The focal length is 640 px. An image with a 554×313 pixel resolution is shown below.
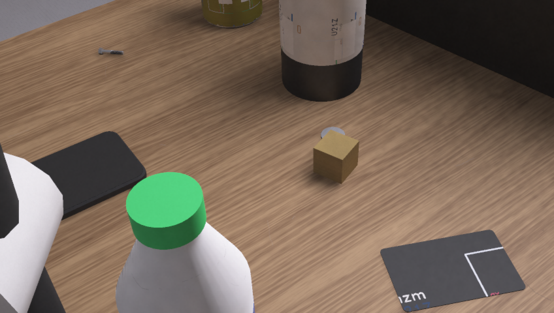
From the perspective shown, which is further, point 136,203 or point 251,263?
point 251,263

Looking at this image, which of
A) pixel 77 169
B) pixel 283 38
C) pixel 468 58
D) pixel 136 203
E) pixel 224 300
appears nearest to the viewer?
pixel 136 203

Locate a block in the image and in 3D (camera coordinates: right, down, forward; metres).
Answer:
[336, 156], at (0.046, 0.000, 0.493)

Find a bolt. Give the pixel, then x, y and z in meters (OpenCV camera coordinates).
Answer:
(103, 51), at (-0.178, -0.108, 0.656)

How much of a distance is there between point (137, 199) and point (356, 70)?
0.368 meters

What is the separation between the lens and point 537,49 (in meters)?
0.557

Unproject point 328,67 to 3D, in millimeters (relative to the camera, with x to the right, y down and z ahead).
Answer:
(45, -78, 562)

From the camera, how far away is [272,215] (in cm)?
48.6

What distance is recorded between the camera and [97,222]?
487 millimetres

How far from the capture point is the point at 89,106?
23.42 inches

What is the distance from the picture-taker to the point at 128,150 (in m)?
0.534

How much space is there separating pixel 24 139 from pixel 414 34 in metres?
0.394

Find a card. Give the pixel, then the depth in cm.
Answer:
(451,270), 44.0 cm

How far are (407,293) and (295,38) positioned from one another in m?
0.241

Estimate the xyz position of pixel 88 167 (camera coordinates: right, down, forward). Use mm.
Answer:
(-154, 9, 521)

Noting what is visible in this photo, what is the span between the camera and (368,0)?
68.0 cm

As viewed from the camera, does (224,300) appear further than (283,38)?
No

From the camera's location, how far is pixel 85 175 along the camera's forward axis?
51.4 centimetres

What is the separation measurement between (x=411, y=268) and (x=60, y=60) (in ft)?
1.371

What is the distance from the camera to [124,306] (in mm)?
272
